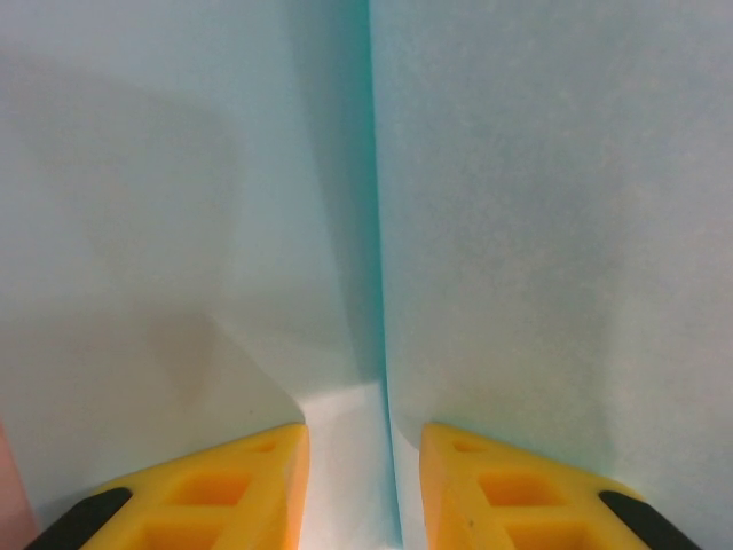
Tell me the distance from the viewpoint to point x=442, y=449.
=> 7.7 cm
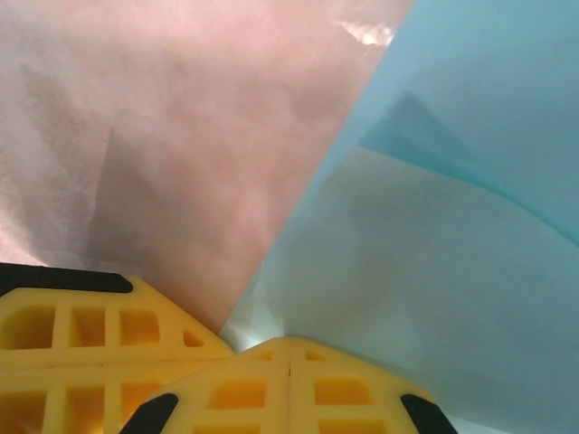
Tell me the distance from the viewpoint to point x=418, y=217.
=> 6.4 cm
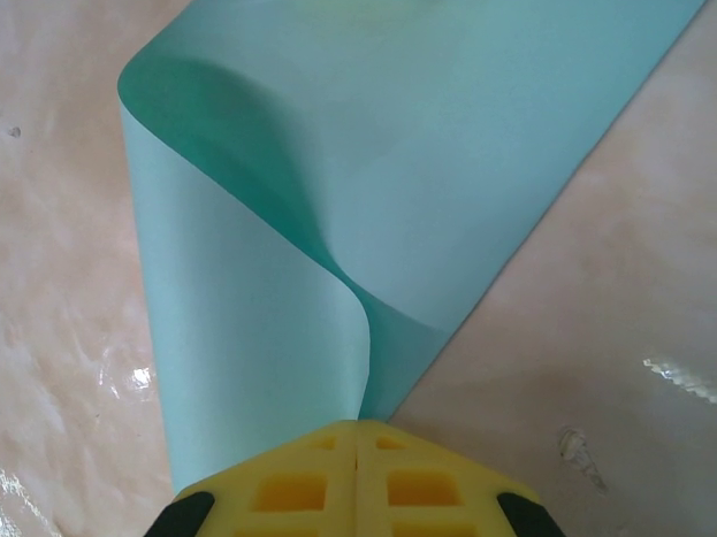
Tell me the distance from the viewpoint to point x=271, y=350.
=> 10.5 cm
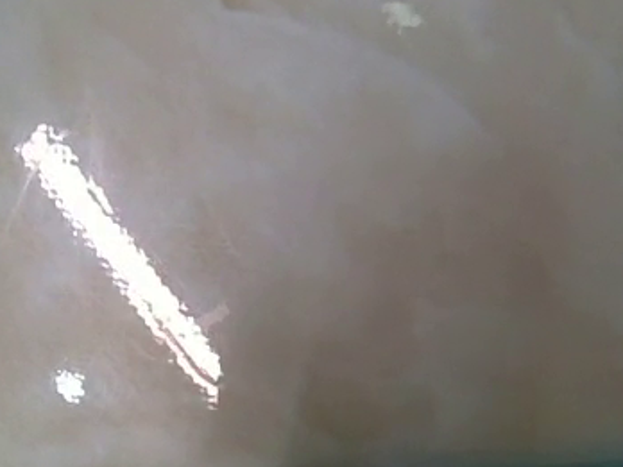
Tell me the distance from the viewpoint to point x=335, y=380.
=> 9.7 cm
